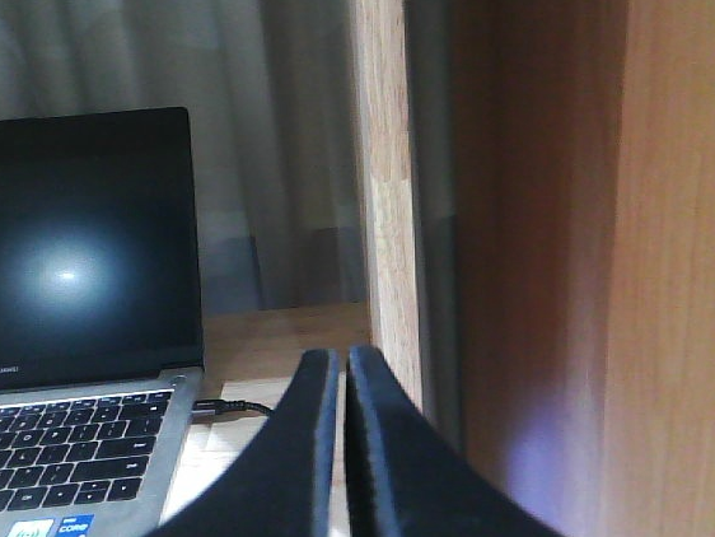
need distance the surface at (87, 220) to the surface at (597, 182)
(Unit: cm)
Around 38.6cm

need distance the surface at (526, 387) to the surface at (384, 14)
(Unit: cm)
Around 36.9cm

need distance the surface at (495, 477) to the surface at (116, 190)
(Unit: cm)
Around 37.7cm

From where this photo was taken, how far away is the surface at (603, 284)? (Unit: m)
Around 0.361m

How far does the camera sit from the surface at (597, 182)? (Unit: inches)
Around 14.8in

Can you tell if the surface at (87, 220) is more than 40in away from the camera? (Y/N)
N

